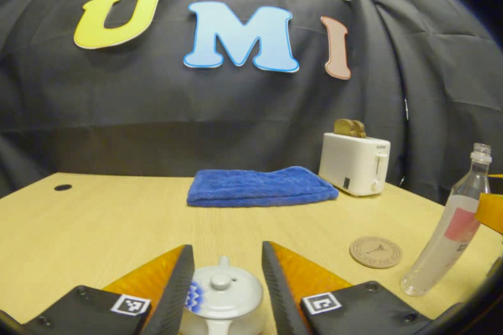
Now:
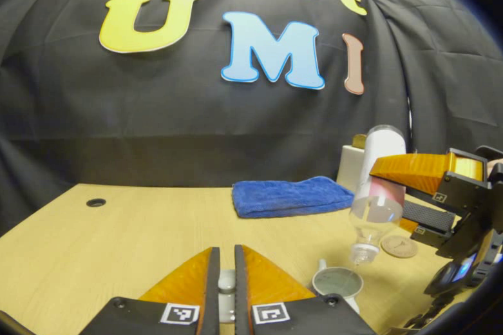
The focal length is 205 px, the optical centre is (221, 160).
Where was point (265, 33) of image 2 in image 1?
[232, 19]
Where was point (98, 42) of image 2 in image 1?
[73, 40]
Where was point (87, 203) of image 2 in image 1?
[55, 188]
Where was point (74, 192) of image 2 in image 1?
[48, 179]
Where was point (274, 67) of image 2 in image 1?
[240, 51]
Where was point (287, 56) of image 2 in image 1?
[255, 40]
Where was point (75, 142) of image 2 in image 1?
[53, 134]
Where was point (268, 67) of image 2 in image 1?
[234, 52]
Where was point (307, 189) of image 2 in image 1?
[276, 179]
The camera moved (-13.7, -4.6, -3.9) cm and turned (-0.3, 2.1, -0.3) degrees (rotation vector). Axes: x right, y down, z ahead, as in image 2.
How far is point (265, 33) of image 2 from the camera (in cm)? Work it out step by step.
Same point in image 1: (232, 19)
Lens distortion: too large to triangulate
Estimated depth: about 61.0 cm
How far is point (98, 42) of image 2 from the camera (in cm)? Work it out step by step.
Same point in image 1: (73, 40)
Lens distortion: too large to triangulate
Estimated depth: about 50.5 cm
